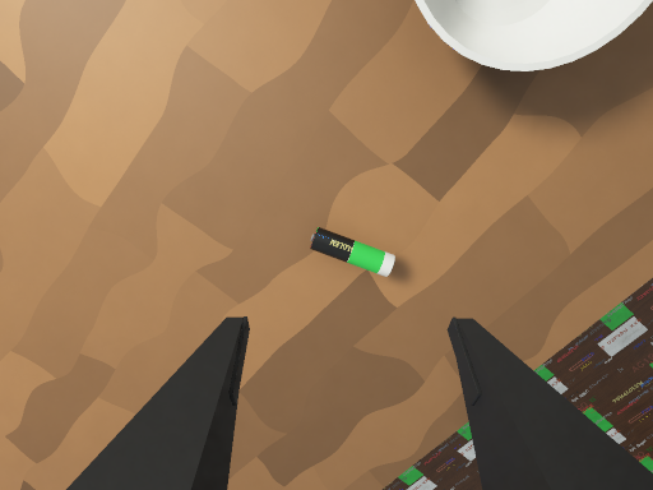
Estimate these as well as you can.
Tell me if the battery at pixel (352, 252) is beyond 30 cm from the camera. Nope.
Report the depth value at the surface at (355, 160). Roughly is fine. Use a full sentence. From the lens, the surface at (355, 160) is about 21 cm away.
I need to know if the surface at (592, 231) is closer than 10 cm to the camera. Nope.
